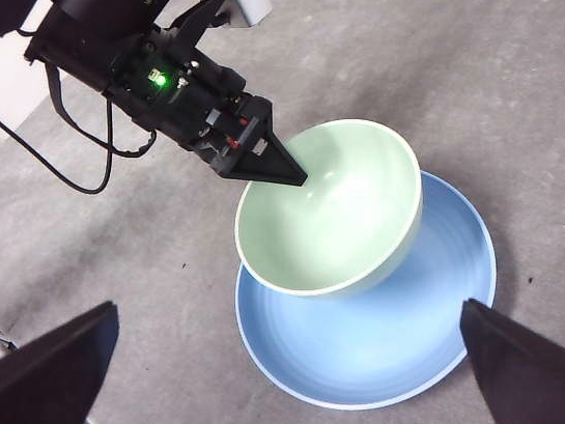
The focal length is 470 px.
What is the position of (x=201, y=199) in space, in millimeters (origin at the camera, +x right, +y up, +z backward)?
(-86, 13, -499)

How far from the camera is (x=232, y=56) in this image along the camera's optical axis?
0.629 metres

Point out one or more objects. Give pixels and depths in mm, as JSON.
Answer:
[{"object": "plate", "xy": [404, 338], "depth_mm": 330}, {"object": "bowl", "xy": [329, 210], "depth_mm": 374}]

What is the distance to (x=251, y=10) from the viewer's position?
1.024ft

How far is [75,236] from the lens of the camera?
55.0 cm

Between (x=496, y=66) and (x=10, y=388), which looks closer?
(x=10, y=388)

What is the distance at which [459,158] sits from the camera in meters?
0.398

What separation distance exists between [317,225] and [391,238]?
6.4 centimetres

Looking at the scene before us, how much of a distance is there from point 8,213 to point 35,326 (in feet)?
0.700

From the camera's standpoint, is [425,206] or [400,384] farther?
[425,206]

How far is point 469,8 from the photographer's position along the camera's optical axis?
0.495 m

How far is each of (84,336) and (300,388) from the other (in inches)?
9.69

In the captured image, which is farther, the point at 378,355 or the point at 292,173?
the point at 292,173

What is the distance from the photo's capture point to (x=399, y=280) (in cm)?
35.4

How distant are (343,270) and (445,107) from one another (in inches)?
7.81

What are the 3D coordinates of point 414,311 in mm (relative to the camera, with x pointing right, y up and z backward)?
(95, -72, -338)

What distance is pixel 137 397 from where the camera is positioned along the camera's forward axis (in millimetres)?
397

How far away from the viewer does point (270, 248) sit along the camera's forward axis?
1.182 feet
